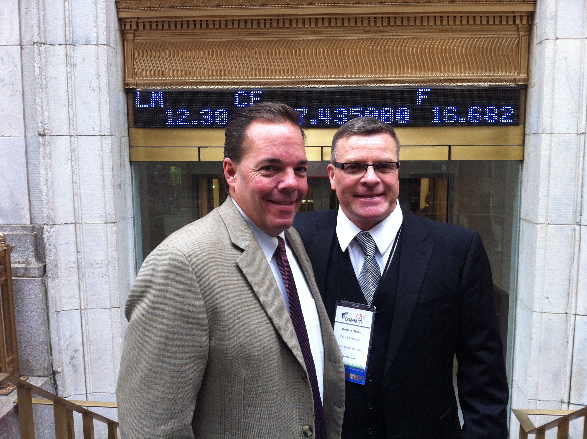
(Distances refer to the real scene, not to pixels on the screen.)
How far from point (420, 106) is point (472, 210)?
128 centimetres

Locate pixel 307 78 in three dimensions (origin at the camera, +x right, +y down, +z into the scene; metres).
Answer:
(0.15, -1.51, 4.86)

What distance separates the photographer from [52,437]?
4785 millimetres

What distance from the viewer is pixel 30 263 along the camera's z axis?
15.5ft

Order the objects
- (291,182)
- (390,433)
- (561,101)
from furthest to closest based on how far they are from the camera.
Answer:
(561,101) > (390,433) > (291,182)

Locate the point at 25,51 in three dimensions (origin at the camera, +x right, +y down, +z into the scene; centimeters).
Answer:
(-275, -173, 467)

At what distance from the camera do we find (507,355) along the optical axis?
5004 millimetres

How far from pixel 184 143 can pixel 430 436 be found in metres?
3.87

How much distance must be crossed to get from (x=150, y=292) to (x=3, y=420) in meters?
3.60

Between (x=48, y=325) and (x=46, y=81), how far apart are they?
8.27ft

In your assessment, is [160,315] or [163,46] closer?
[160,315]

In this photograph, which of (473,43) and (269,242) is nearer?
(269,242)

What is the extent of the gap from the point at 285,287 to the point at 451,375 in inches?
45.5

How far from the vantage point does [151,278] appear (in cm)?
146

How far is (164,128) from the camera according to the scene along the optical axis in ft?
16.5

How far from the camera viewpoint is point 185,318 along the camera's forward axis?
147 cm

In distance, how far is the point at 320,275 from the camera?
8.05 ft

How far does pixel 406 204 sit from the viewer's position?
502 centimetres

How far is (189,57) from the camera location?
493cm

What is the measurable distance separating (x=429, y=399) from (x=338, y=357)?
0.64 metres

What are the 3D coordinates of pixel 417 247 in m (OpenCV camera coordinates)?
(0.65, 0.15, 2.39)

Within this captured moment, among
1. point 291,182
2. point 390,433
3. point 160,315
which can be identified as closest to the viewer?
point 160,315

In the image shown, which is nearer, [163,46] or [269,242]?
[269,242]
